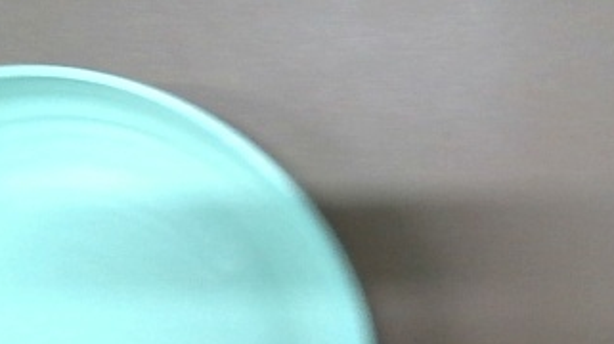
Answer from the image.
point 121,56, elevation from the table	0.0 centimetres.
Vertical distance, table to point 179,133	1.8 centimetres.
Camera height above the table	23.4 centimetres.
